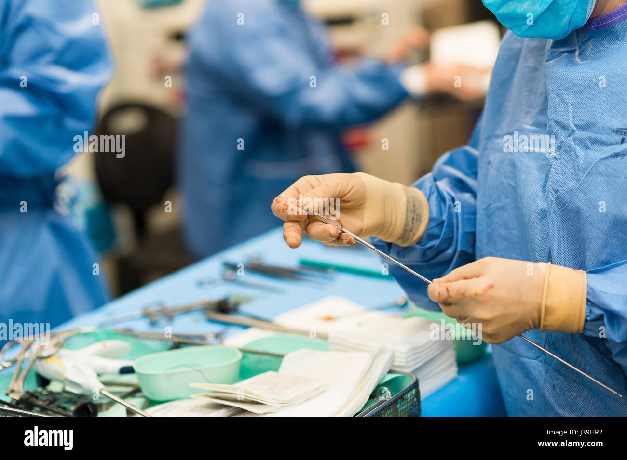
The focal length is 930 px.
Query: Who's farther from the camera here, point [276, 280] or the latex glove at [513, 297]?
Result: Point [276, 280]
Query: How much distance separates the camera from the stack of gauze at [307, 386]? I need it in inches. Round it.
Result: 40 inches
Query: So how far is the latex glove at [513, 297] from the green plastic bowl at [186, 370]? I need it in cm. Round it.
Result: 39 centimeters
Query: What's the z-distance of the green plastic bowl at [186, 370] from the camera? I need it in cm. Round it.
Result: 107 centimeters
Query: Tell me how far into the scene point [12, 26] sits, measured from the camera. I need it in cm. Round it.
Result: 144 centimeters
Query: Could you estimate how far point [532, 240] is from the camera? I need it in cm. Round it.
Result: 102 centimeters
